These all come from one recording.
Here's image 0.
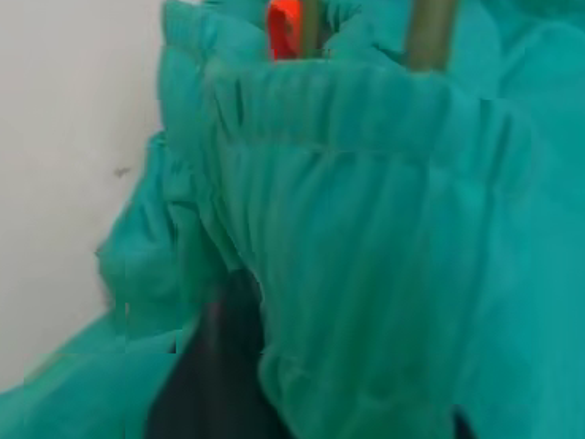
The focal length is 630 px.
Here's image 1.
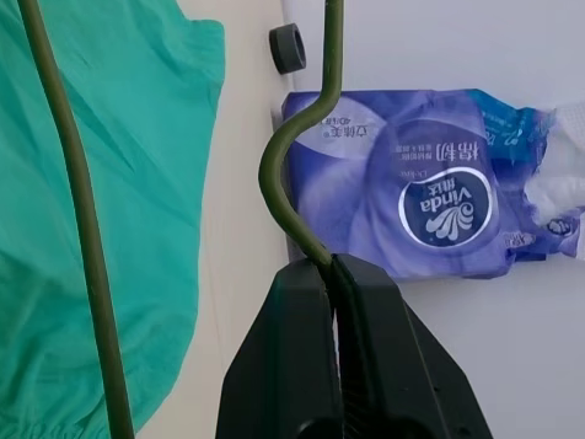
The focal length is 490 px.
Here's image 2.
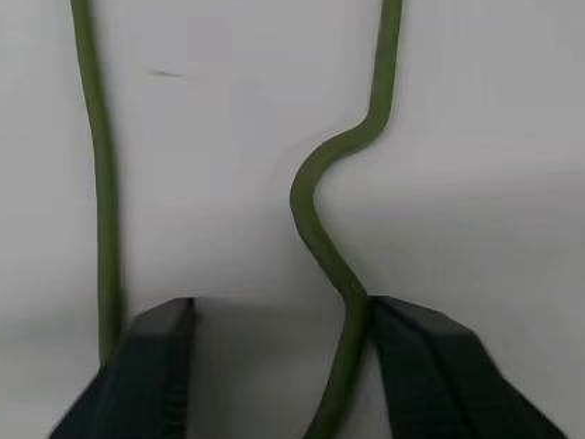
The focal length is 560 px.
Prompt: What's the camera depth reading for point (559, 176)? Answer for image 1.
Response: 66.6 centimeters

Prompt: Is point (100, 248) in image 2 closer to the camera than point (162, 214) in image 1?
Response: Yes

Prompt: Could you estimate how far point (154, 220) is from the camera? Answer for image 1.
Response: 26.7 centimeters

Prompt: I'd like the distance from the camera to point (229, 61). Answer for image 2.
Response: 11.3 centimeters

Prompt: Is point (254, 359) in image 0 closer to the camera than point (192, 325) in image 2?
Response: Yes

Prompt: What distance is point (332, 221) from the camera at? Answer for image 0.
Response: 6.3 centimeters

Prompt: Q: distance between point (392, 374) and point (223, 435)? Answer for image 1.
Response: 2.3 centimeters

